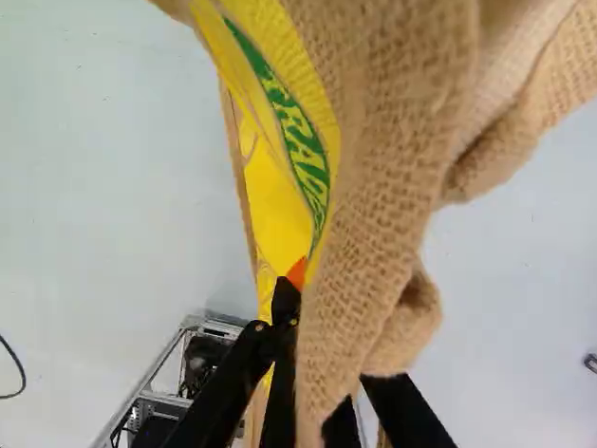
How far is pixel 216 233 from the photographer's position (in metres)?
0.71

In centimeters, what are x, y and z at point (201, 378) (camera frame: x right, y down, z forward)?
(-29.0, 46.4, 67.2)

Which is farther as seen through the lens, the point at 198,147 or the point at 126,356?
the point at 126,356

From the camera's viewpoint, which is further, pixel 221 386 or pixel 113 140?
pixel 113 140

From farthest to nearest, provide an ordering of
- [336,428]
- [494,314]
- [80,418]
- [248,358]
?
[80,418] > [494,314] > [248,358] > [336,428]

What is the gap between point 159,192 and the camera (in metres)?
0.68

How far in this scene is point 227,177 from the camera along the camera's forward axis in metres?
0.66

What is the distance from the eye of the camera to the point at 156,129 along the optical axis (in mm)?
635

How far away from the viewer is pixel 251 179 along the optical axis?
251 mm

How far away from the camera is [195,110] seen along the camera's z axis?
617mm

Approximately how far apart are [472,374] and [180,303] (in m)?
1.14

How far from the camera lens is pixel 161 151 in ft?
2.13

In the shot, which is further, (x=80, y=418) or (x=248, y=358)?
(x=80, y=418)

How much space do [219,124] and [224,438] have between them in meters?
0.66

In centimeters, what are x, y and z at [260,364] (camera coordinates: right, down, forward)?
(-2.1, 7.9, 12.5)

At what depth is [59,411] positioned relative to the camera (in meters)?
0.97

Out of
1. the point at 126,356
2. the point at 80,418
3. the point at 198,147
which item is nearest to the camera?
the point at 198,147

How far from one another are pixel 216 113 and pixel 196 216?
297mm

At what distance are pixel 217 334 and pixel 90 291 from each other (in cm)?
48.0

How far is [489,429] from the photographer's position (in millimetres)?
915

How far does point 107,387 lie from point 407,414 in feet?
4.29

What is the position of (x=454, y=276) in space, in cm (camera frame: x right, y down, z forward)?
(51.6, 17.4, 71.9)

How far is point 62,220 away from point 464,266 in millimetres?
1287
